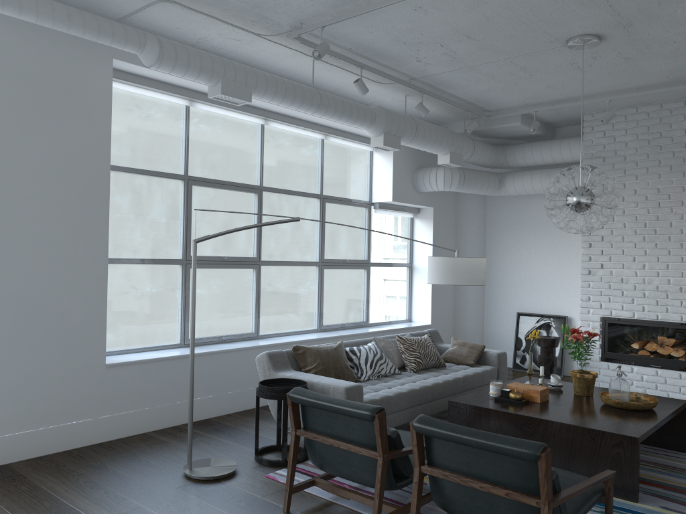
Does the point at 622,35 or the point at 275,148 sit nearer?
the point at 622,35

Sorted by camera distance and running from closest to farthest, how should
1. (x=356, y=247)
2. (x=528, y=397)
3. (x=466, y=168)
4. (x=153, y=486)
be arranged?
(x=153, y=486) < (x=528, y=397) < (x=466, y=168) < (x=356, y=247)

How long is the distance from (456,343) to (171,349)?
2846 millimetres

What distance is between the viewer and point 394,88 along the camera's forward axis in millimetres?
6183

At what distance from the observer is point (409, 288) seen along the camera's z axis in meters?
8.17

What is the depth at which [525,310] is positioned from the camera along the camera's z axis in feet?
26.4

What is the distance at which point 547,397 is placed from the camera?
4470 millimetres

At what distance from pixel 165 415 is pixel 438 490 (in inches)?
112

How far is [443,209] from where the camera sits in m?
8.18

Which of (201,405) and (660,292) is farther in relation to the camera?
(660,292)

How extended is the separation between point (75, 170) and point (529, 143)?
18.0 ft

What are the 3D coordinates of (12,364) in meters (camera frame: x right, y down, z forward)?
(-2.25, 0.73, 4.04)

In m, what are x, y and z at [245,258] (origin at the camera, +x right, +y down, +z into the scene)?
(-0.98, 0.02, 5.96)

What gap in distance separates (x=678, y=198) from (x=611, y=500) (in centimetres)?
437

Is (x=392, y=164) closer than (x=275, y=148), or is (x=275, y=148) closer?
(x=392, y=164)

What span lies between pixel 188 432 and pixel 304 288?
20736 millimetres

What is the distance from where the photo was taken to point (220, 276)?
2160cm

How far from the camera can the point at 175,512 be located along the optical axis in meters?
3.31

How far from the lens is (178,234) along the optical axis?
20.5 metres

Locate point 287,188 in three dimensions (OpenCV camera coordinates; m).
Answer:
(-2.33, -2.90, 25.07)

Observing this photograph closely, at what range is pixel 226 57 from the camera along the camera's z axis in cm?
535

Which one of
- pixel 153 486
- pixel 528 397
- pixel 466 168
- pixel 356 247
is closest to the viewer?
pixel 153 486

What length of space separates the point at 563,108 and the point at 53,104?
17.5ft
